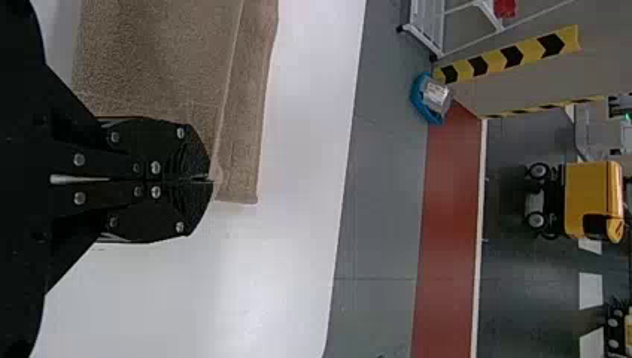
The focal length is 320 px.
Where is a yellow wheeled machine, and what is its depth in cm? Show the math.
Location: (573, 208)
Opposite edges: (575, 163), (575, 237)
Size in the image = 237 - 163 = 74 px
Actual size ≈ 74.0 cm
Depth = focal length × actual size / size in the image = 320 × 74.0 / 74 = 320.0 cm
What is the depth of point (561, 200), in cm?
332.8
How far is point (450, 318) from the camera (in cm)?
223.1
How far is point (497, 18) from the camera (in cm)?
178.1
